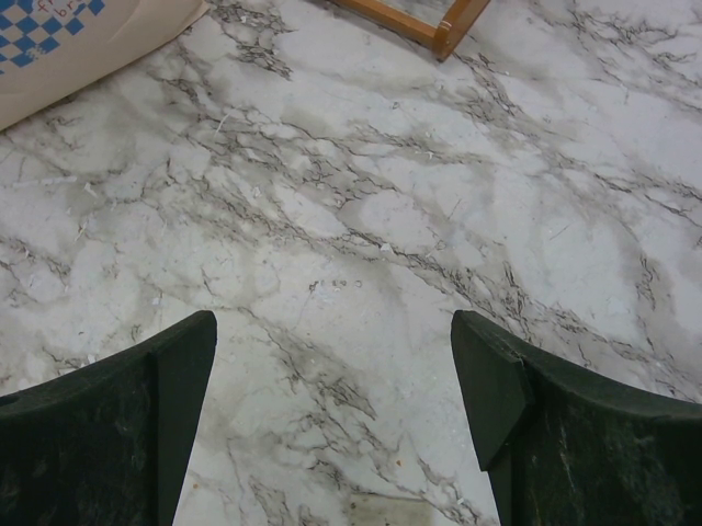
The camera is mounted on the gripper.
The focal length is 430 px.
In a straight line, how far is the brown bag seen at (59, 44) from the fingertips? Reply in plain English.
It's 34.9cm.

